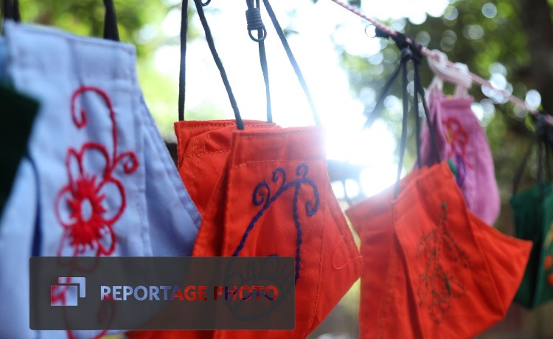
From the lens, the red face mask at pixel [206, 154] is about 47.8 centimeters away.
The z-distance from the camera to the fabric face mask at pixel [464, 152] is 63.8 centimeters.
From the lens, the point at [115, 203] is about 37.8 centimeters away.
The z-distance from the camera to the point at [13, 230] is 34.2 centimeters.
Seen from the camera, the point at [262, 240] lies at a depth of 42.9 centimeters.
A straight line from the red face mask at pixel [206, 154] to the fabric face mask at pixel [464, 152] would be 24.3 centimeters long.
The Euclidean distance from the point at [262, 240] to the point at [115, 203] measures 8.6 centimeters.
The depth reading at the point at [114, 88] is 37.8 centimeters.
